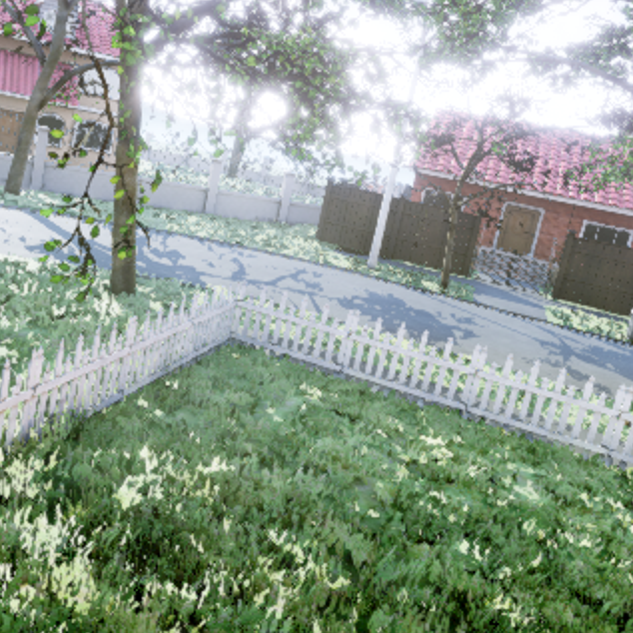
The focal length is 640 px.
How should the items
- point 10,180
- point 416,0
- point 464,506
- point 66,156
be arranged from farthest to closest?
point 10,180
point 416,0
point 464,506
point 66,156

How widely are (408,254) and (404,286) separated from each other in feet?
14.2

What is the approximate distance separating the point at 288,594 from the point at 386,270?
18.6m

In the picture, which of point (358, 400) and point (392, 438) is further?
point (358, 400)

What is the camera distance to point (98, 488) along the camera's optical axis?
582 cm

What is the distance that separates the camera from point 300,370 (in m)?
10.7

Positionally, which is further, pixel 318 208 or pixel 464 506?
pixel 318 208

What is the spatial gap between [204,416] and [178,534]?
240 centimetres

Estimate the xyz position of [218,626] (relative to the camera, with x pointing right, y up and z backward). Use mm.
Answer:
(-704, -2107, -4635)

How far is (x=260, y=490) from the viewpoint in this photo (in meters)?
6.41

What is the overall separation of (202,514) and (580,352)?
559 inches

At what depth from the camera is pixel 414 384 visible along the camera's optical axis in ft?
34.3

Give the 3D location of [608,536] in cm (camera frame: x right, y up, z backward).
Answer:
(316, -236, -771)

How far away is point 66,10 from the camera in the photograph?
20.4 meters

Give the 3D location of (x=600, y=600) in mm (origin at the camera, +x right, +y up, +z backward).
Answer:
(2464, -2461, -6254)

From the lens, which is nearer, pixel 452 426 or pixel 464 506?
pixel 464 506

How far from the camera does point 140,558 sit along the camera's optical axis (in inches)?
196

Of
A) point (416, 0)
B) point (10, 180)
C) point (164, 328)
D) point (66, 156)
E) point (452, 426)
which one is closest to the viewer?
point (66, 156)

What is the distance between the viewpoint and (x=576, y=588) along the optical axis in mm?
6294

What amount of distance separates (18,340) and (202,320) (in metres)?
2.67

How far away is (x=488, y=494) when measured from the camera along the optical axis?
7.88 metres

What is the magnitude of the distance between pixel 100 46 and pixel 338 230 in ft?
58.3

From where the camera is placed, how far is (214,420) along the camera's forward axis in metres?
8.03
